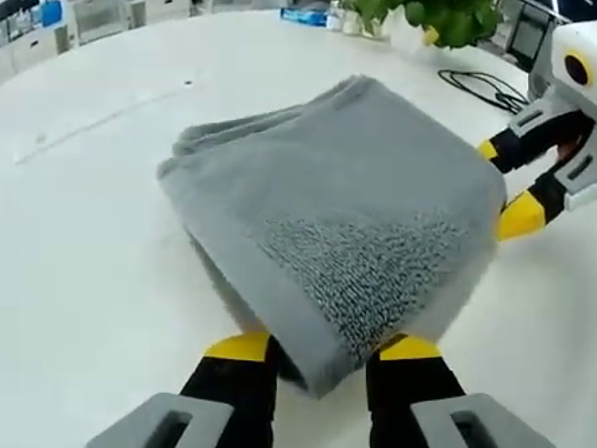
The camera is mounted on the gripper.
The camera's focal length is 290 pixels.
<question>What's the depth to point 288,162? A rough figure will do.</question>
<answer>0.16 m</answer>
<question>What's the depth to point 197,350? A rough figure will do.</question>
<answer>0.12 m</answer>
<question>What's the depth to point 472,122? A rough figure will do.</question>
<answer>0.34 m</answer>
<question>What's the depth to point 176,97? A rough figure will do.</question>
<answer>0.28 m</answer>
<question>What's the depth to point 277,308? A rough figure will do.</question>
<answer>0.10 m</answer>
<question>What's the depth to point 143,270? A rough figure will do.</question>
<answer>0.15 m</answer>
